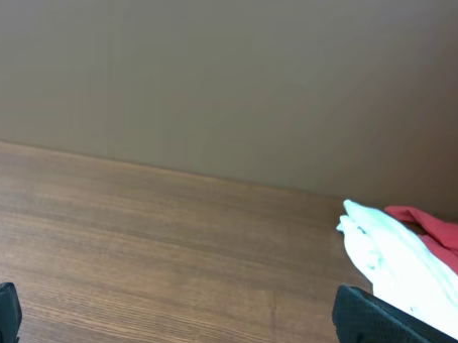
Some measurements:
end effector to the white cloth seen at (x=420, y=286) axial (cm): 21.2
the white cloth offset left or right of the jaws (cm; positive means right): 26.3
